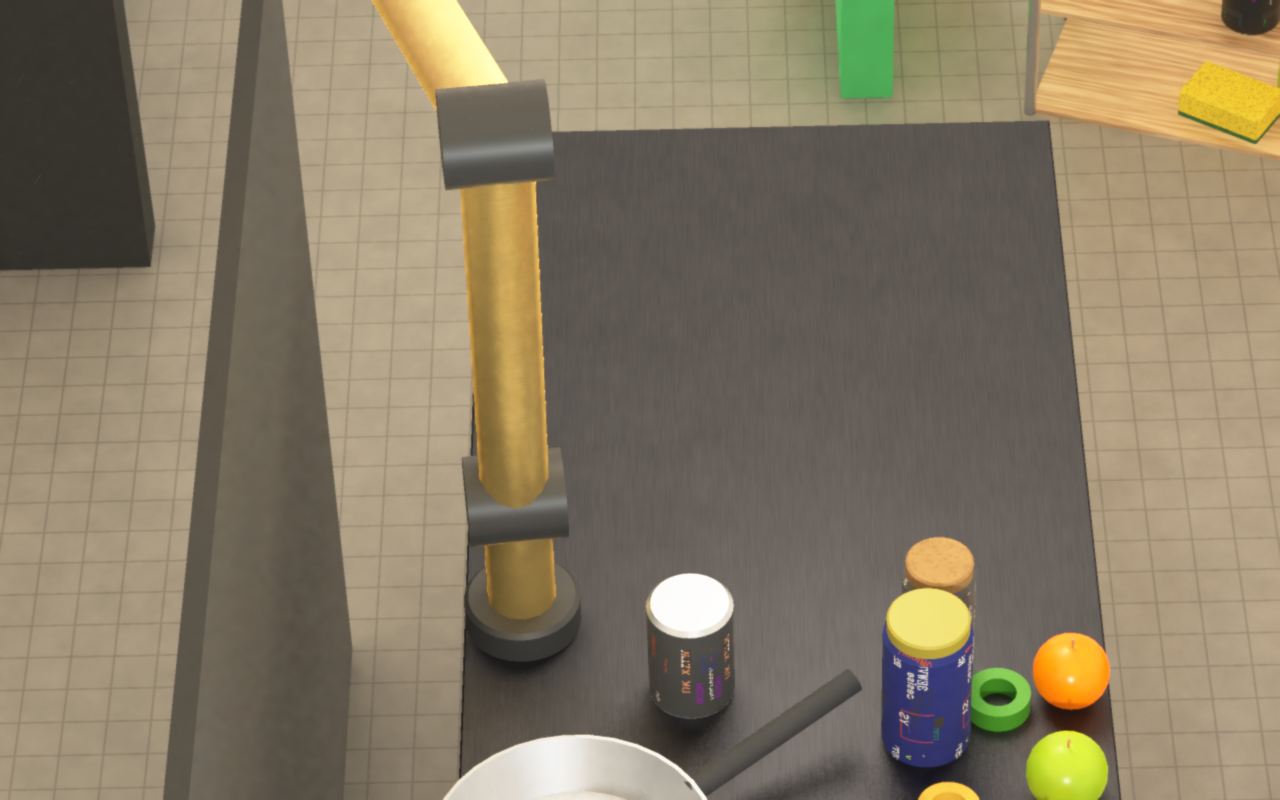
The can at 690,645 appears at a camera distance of 12.2 ft.
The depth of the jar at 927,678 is 11.9 ft.
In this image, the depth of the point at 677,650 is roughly 12.2 ft.
